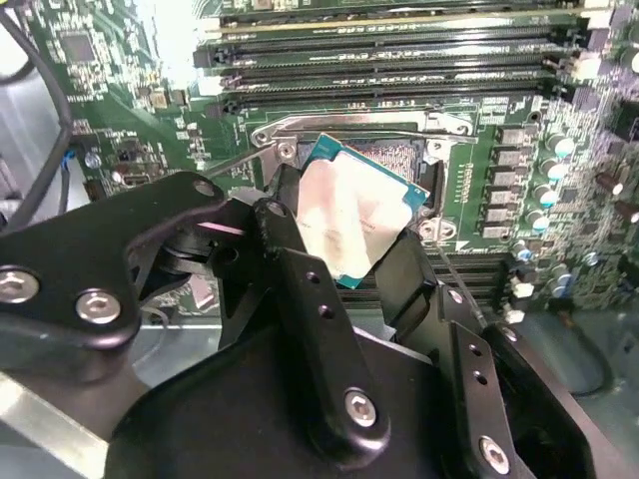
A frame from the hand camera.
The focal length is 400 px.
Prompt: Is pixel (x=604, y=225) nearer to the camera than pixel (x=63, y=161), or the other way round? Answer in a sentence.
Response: Between pixel (x=604, y=225) and pixel (x=63, y=161), the nearer to the camera turns out to be pixel (x=63, y=161).

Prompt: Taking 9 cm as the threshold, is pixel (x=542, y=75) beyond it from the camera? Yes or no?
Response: yes

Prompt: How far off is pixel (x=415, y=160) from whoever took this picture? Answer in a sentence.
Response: From the look of it, pixel (x=415, y=160) is 19.0 cm from the camera.

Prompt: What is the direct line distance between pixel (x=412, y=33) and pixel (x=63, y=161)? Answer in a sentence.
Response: Measured point to point, pixel (x=412, y=33) and pixel (x=63, y=161) are 16.3 cm apart.

